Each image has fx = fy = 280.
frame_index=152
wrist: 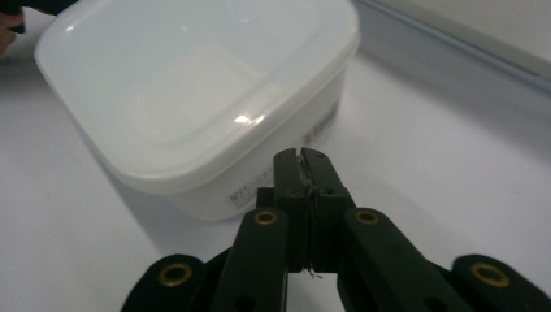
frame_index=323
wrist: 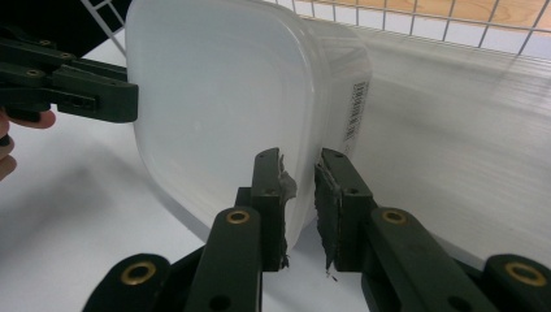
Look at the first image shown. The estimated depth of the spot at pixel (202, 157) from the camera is 87 mm.
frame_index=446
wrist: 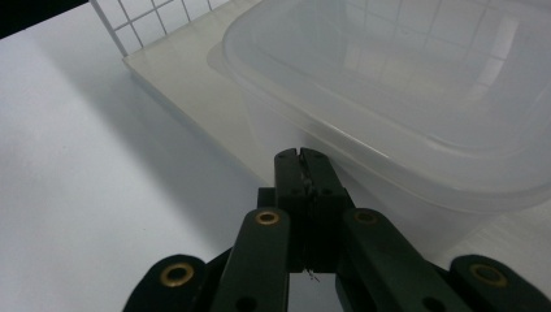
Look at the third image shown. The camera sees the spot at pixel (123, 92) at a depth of 228 mm.
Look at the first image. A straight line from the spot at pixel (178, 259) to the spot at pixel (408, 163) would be 127 mm long.
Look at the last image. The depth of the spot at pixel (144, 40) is 262 mm.
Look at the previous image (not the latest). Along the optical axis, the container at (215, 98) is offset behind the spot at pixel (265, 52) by 32 mm.
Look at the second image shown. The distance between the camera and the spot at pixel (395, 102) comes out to 198 mm.
